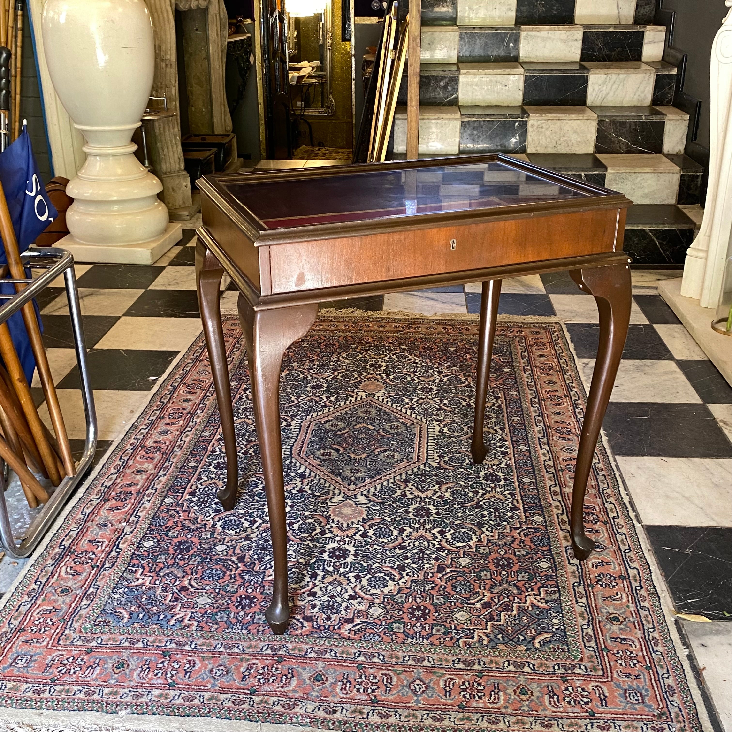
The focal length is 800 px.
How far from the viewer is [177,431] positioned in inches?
96.1

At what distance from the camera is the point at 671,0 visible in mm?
4512

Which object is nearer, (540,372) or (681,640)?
(681,640)

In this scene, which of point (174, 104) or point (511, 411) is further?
point (174, 104)

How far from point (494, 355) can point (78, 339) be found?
1501mm

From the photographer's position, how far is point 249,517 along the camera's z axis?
6.66 feet

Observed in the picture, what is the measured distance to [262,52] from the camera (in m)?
7.03

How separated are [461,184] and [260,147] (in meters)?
5.92

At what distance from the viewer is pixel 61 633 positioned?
164 cm

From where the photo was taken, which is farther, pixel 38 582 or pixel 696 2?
pixel 696 2

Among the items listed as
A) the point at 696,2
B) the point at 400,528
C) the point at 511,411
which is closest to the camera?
the point at 400,528

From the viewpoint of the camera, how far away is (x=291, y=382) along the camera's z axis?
2.76 meters

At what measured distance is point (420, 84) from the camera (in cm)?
452

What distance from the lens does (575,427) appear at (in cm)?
246

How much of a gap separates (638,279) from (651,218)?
349 mm

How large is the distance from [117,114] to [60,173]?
0.91 meters

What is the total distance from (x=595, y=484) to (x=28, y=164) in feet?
5.52

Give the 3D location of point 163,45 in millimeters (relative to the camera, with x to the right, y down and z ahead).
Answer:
(-1198, -1890, 4699)

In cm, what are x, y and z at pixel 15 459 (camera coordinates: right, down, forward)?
(-82, 22, 187)

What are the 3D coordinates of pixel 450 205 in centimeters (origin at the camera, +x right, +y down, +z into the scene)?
(16, -31, 151)

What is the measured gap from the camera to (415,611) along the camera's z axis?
5.56 ft

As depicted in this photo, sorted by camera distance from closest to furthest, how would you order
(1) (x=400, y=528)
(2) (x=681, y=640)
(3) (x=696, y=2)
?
1. (2) (x=681, y=640)
2. (1) (x=400, y=528)
3. (3) (x=696, y=2)

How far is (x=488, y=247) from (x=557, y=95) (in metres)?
3.35
